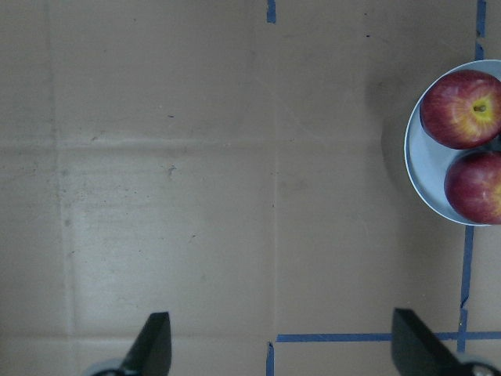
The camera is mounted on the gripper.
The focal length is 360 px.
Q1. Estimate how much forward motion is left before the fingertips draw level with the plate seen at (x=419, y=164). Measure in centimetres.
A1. Close to 26.3 cm.

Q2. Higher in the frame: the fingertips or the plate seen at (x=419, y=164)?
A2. In the frame, the plate seen at (x=419, y=164) appears higher than the fingertips.

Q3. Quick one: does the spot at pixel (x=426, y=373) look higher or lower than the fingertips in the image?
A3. In the image, the spot at pixel (x=426, y=373) appears lower than the fingertips.

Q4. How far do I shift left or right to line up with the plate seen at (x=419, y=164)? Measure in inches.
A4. 6.9 in to the right or so.

